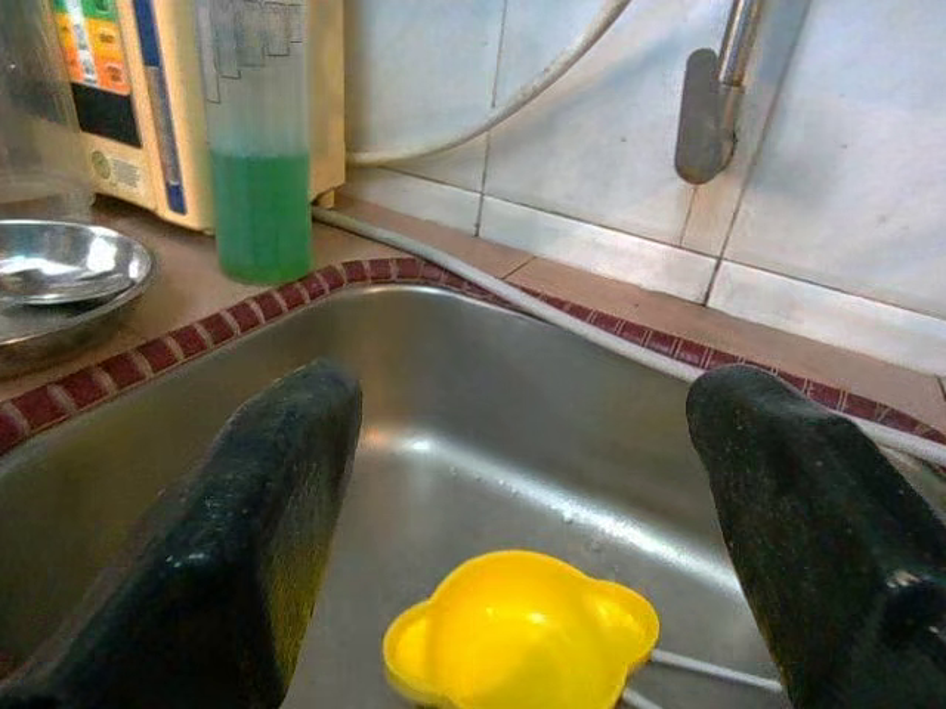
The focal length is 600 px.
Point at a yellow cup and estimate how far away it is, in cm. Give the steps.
Pixel: (518, 644)
Edges: (388, 629), (659, 629)
Size in pixels = 659 - 388 = 271 px
True size ≈ 14.4 cm
Distance from the camera = focal length × true size / size in pixels = 600 × 14.4 / 271 = 31.9 cm
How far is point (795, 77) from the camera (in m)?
0.351
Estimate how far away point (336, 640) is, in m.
0.344
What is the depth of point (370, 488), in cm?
44.1
